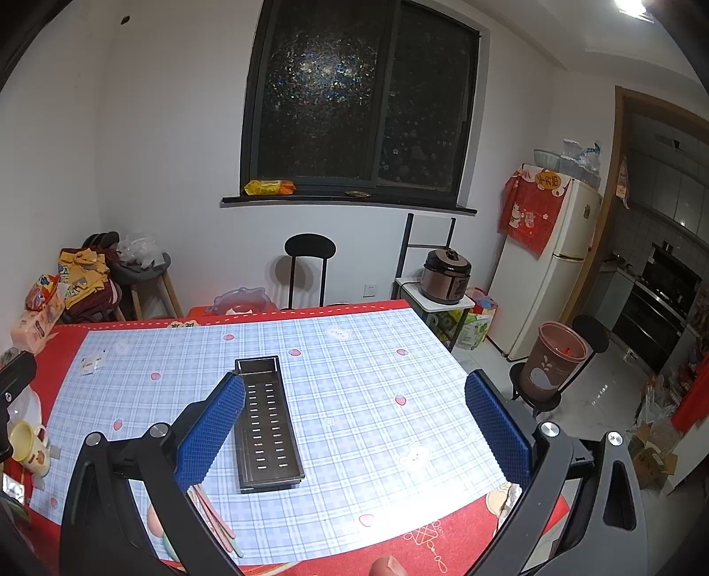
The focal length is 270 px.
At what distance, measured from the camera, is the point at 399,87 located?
1246mm

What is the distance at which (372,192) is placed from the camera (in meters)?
1.535

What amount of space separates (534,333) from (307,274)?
1640mm

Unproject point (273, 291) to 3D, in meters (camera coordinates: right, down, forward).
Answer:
(-0.460, -0.021, 1.536)

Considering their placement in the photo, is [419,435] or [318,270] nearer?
[419,435]

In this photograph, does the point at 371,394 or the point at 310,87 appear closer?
the point at 371,394

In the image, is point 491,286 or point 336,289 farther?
point 491,286

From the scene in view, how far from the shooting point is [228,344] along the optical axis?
628 mm

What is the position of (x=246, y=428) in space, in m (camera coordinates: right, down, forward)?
(-0.199, 0.250, 0.439)

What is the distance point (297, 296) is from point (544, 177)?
1.764m

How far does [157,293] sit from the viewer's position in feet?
4.107

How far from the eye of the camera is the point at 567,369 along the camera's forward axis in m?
0.778

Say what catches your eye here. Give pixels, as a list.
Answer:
- yellow mug (29, 445)

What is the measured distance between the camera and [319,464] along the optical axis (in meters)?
0.402

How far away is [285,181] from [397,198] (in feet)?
2.215

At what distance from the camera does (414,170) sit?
158.2 centimetres

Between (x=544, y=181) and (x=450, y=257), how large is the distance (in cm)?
85.9

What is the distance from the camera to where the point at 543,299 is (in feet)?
4.823
